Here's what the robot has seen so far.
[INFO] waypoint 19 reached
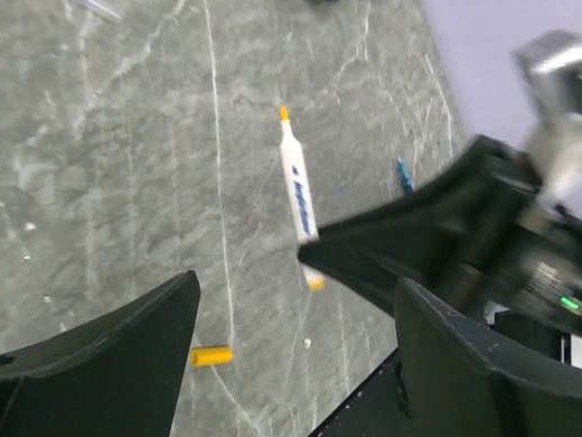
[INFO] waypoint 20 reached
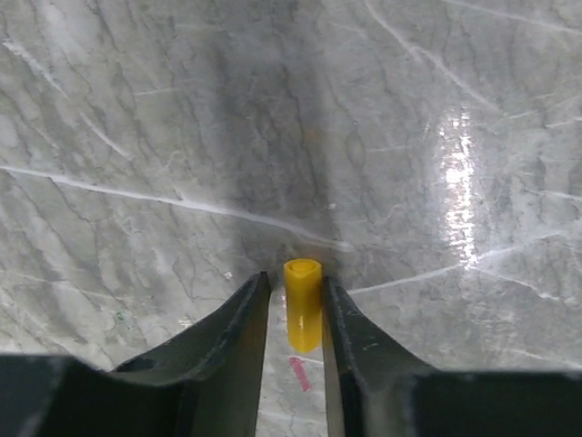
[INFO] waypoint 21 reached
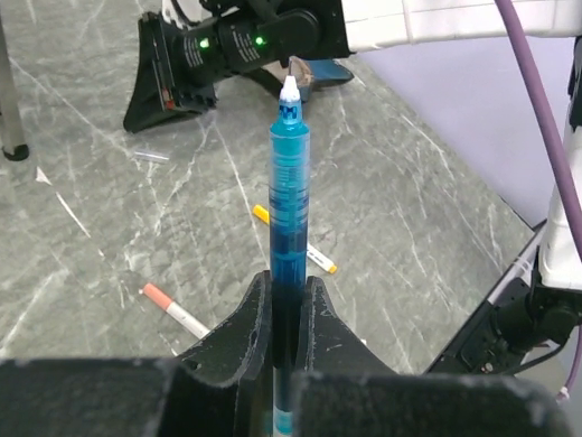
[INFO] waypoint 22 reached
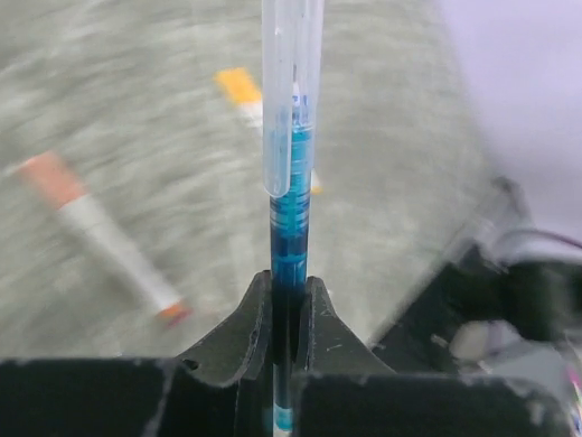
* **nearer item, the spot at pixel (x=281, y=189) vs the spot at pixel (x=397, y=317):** spot at pixel (x=281, y=189)
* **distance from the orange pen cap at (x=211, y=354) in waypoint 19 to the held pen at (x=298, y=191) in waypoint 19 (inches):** 6.6
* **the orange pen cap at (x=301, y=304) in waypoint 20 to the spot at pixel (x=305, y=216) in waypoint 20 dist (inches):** 1.1
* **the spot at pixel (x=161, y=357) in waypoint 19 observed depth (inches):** 4.6
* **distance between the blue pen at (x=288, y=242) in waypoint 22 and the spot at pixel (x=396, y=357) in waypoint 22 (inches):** 14.4
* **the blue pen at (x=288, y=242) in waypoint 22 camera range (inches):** 4.3
